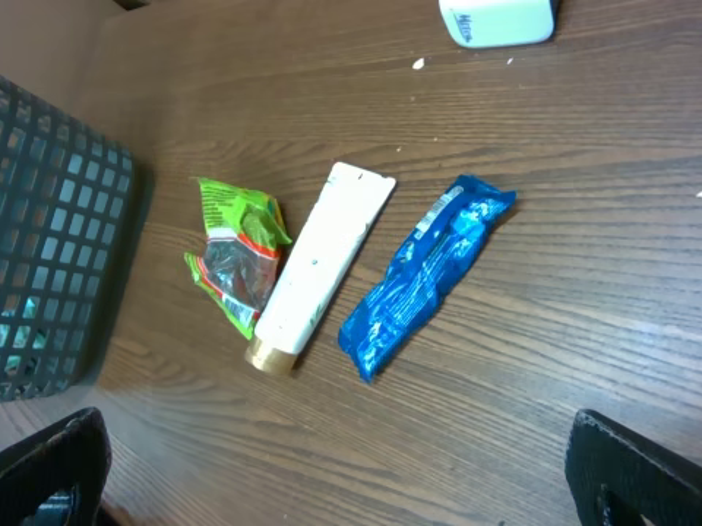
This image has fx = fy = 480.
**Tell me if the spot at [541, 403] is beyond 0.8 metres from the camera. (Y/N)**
N.

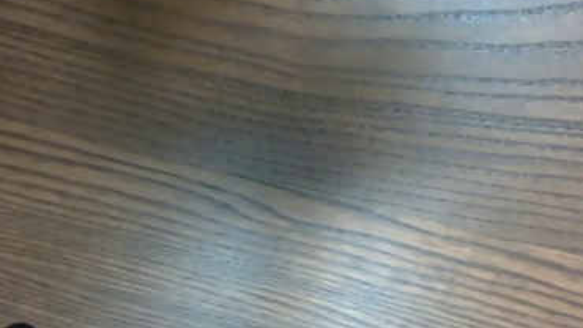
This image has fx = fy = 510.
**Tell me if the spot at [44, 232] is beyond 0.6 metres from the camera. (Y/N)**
N.

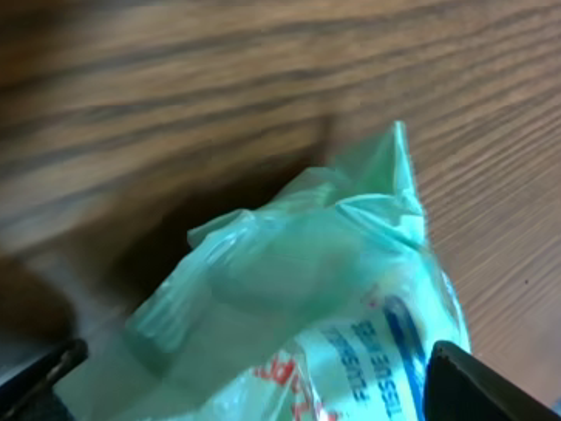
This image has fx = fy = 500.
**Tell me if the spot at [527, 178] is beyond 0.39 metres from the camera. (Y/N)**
N.

